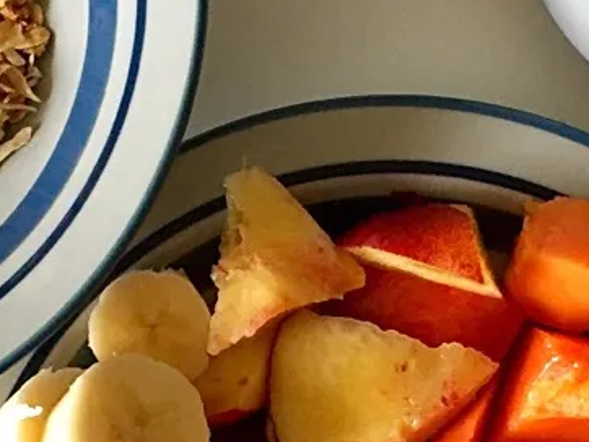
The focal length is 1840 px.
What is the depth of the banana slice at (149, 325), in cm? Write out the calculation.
Opposite edges: (87, 325), (210, 325)
Real size ≈ 2.4 cm
Size in the image = 210 - 87 = 123 px
Depth = focal length * real size / size in the image = 1840 * 2.4 / 123 = 35.9 cm
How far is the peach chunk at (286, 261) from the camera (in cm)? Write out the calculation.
Opposite edges: (250, 167), (250, 338)
Real size ≈ 3.3 cm
Size in the image = 338 - 167 = 171 px
Depth = focal length * real size / size in the image = 1840 * 3.3 / 171 = 35.5 cm
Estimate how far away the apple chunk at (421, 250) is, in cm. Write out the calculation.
Opposite edges: (341, 244), (499, 287)
Real size ≈ 3.2 cm
Size in the image = sqrt((499 - 341)^2 + (287 - 244)^2) = 164 px
Depth = focal length * real size / size in the image = 1840 * 3.2 / 164 = 35.9 cm
